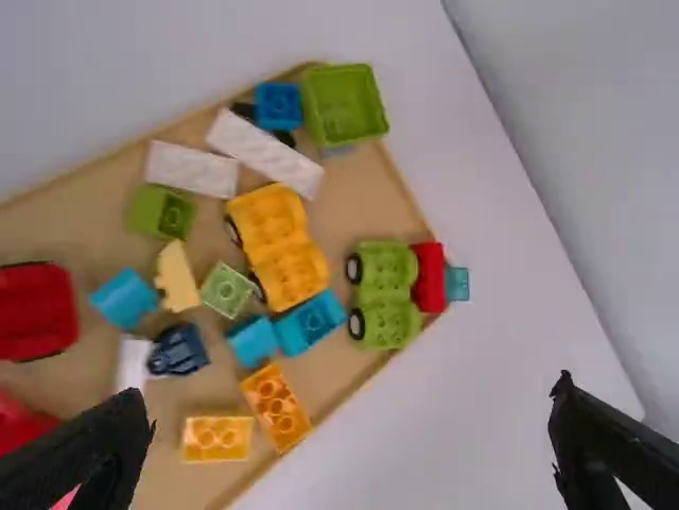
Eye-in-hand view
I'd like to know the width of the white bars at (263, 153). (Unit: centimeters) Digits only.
3.3
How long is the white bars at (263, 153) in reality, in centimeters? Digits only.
9.8
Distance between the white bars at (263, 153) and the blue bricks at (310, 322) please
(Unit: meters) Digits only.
0.144
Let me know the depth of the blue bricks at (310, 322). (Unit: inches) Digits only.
13.5
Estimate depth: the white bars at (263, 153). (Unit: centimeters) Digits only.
34.1
